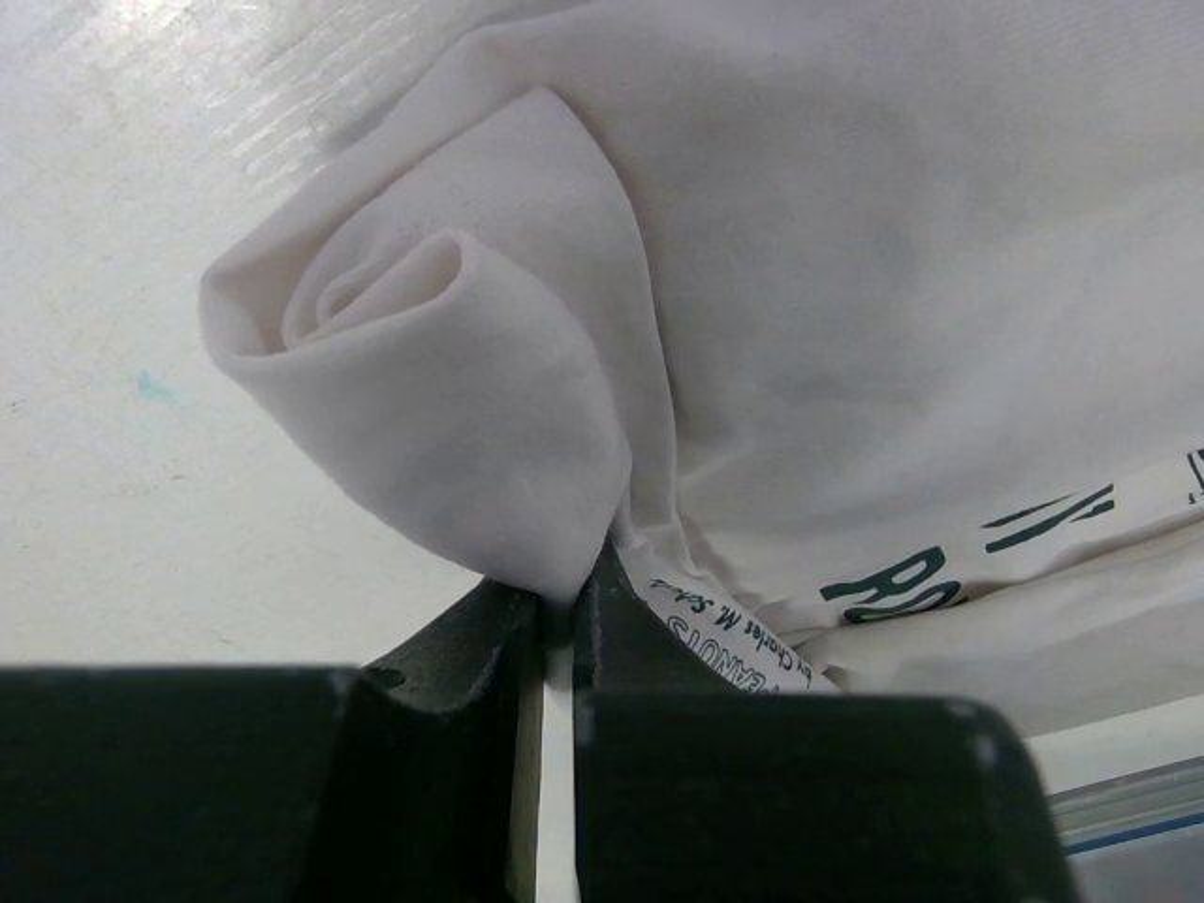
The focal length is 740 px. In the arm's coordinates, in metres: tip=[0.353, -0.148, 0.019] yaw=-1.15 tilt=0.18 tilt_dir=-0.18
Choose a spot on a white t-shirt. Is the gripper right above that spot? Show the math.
White t-shirt: pixel (766, 292)
Where the gripper would land: (567, 508)
Offset right in the picture ≈ 0.034 m
Offset up in the picture ≈ 0.053 m
Picture right, in the arm's axes = (cos(yaw), sin(yaw)) = (cos(-1.15), sin(-1.15)) = (0.408, -0.913)
Picture up, in the arm's axes = (-sin(yaw), cos(yaw)) = (0.913, 0.408)
Move = offset right · picture right + offset up · picture up = 0.034 · (0.408, -0.913) + 0.053 · (0.913, 0.408) = (0.062, -0.009) m
Target = tip + move = (0.353, -0.148) + (0.062, -0.009) = (0.415, -0.157) m
Length of the move = √(0.062² + (-0.009)²) = 0.063 m
Lined up (within 0.02 m)? 0.063 ≥ 0.02, so no
